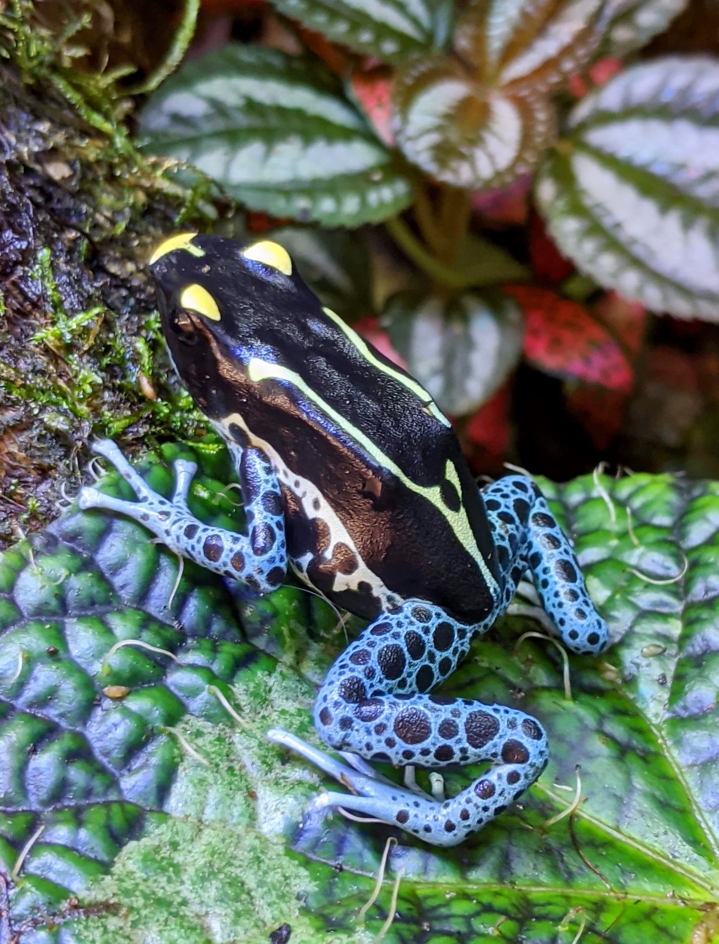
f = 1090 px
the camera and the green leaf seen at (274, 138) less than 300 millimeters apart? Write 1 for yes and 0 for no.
1
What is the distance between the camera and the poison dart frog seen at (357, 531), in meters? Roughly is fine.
About 0.09 meters.
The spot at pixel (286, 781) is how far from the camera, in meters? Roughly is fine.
Approximately 0.08 meters.
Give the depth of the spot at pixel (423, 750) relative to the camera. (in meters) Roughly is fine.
That's 0.09 meters.
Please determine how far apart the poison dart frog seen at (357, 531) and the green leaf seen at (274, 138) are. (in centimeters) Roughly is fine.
The distance is about 4 centimeters.
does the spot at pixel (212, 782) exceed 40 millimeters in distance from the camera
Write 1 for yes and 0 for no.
1
